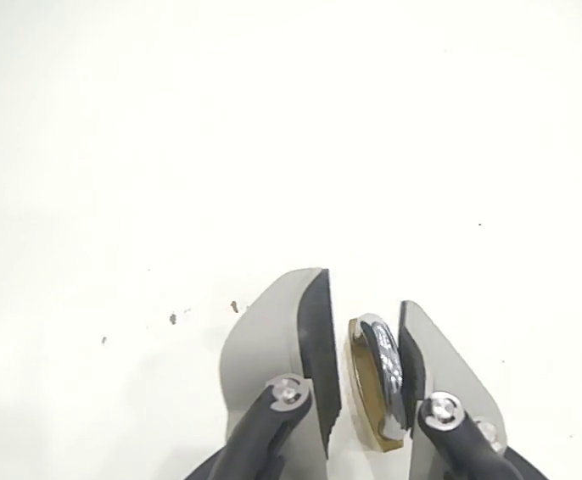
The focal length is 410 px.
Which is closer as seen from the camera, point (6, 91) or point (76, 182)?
point (76, 182)

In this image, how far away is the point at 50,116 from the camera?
0.701 ft

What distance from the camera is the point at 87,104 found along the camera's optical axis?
21.8cm

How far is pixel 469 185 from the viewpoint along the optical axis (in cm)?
20.5

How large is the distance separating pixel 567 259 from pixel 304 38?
18.7 cm

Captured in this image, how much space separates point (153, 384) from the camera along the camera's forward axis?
15.4 centimetres

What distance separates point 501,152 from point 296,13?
0.142m

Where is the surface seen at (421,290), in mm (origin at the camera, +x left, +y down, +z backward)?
(-58, 22, -176)

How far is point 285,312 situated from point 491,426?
0.059 meters

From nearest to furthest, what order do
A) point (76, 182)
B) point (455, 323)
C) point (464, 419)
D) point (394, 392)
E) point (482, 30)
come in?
point (464, 419)
point (394, 392)
point (455, 323)
point (76, 182)
point (482, 30)

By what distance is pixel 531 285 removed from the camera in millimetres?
177

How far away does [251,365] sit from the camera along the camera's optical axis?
10.2 cm

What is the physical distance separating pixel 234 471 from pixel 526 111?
250 millimetres

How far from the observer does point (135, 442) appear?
144 millimetres

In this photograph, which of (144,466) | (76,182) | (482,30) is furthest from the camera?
(482,30)

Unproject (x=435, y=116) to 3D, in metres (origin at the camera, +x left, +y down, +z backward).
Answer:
(-0.079, -0.068, -0.226)

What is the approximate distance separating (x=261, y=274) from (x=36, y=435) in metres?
0.098

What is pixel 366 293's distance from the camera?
175 millimetres

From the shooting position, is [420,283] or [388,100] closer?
[420,283]

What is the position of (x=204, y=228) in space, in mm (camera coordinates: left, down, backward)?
(36, -4, -187)

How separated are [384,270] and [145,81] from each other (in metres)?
0.149

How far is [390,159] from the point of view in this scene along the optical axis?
21.0 centimetres
